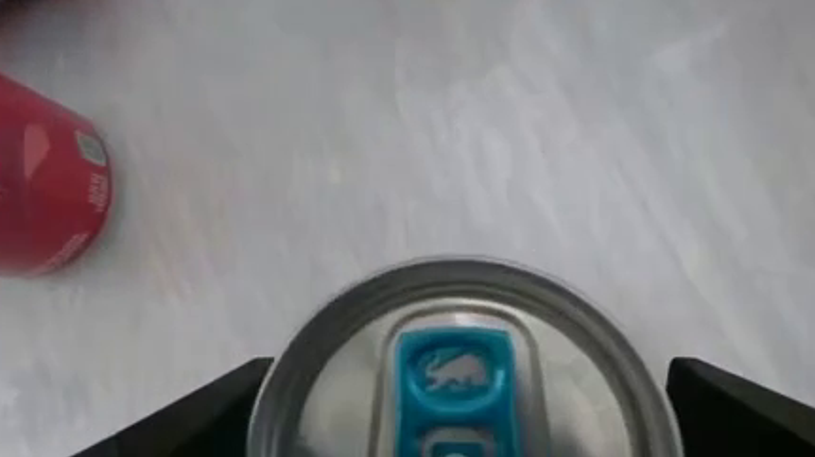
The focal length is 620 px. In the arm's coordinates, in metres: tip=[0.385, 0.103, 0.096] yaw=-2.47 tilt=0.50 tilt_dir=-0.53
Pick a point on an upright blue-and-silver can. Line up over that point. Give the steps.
Upright blue-and-silver can: pixel (464, 448)
Where the gripper would land: (484, 390)
Gap right in the image ≈ 0.001 m
Gap up in the image ≈ -0.005 m
Image right, in the arm's axes = (cos(yaw), sin(yaw)) = (cos(-2.47), sin(-2.47)) = (-0.783, -0.622)
Image up, in the arm's axes = (-sin(yaw), cos(yaw)) = (0.622, -0.783)
Move = gap right × image right + gap up × image up = 0.001 × (-0.783, -0.622) + (-0.005) × (0.622, -0.783) = (-0.004, 0.003) m
New position = tip + move = (0.385, 0.103) + (-0.004, 0.003) = (0.381, 0.106) m
Length of the move = √((-0.004)² + 0.003²) = 0.005 m
Lined up before the move (within 0.02 m)? 0.005 < 0.02, so yes
